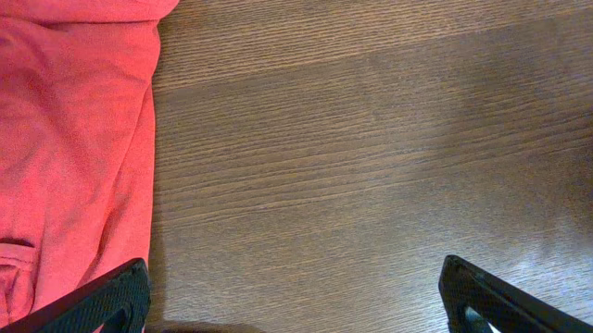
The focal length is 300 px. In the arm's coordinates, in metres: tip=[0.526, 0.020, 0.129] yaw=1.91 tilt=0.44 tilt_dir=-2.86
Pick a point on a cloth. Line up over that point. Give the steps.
Cloth: at (81, 45)
Going straight down, the gripper lands at: (290, 208)
Error right in the image ~ -0.142 m
Error up in the image ~ 0.112 m
Image right, in the arm's axes = (cos(yaw), sin(yaw)) = (cos(1.91), sin(1.91)) = (-0.333, 0.943)
Image up, in the arm's axes = (-sin(yaw), cos(yaw)) = (-0.943, -0.333)
Move = error right * image right + error up * image up = -0.142 * (-0.333, 0.943) + 0.112 * (-0.943, -0.333) = (-0.058, -0.171) m
New position = tip + move = (0.526, 0.020) + (-0.058, -0.171) = (0.468, -0.151) m
Distance to move = sqrt((-0.058)**2 + (-0.171)**2) = 0.181 m
Lined up already (within 0.02 m)? 0.181 >= 0.02, so no
